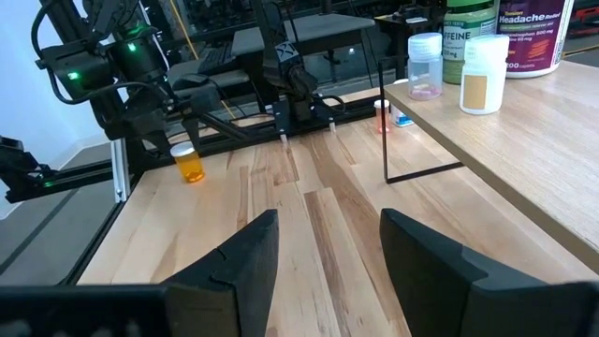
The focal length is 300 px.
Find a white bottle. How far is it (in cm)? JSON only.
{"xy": [485, 50], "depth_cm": 24.5}
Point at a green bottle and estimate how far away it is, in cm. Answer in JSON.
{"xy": [471, 17], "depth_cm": 29.2}
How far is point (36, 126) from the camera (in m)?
2.534
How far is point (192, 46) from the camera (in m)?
3.443
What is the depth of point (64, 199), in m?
0.612
